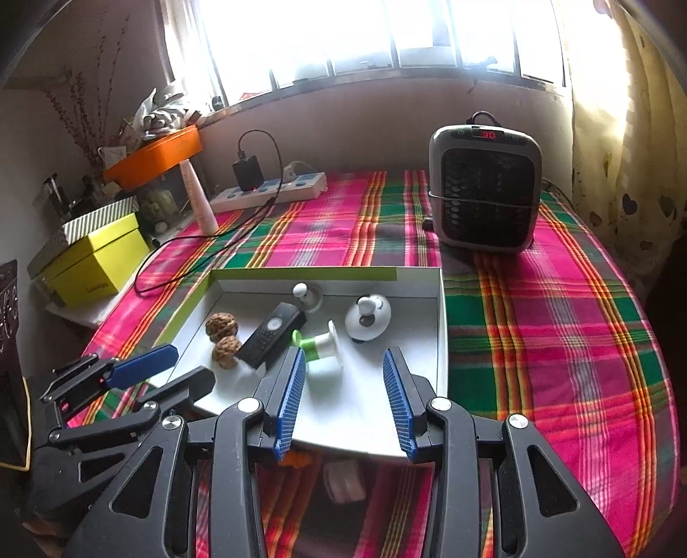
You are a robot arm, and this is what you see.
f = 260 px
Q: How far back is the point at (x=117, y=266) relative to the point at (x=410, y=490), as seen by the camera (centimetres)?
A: roughly 25.2 cm
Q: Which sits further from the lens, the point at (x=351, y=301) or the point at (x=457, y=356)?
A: the point at (x=351, y=301)
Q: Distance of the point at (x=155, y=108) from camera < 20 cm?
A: no
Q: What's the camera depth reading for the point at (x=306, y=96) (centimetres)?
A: roughly 46.5 cm
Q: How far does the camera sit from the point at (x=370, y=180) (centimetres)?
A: roughly 47.2 cm
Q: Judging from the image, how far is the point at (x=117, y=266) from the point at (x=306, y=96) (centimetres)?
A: roughly 52.5 cm
